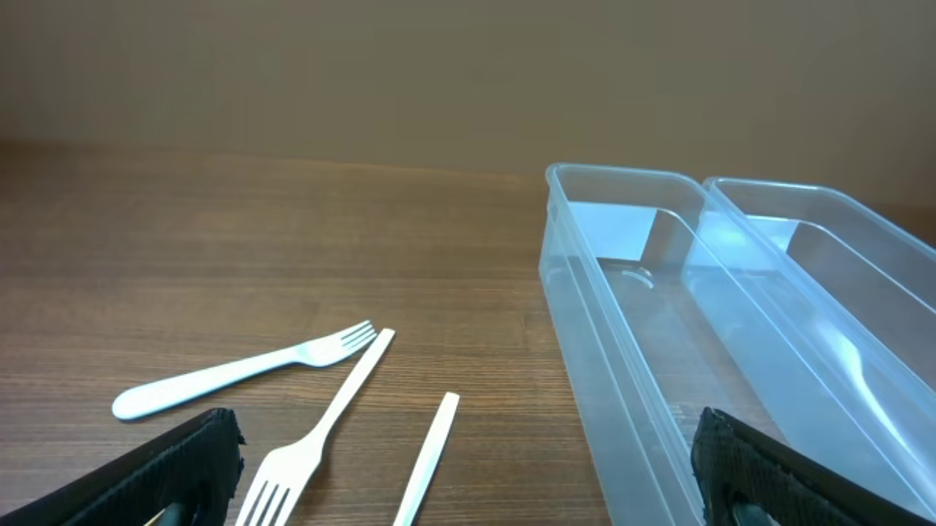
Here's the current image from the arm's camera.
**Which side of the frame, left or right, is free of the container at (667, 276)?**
Left.

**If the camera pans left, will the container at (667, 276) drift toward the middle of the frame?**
No.

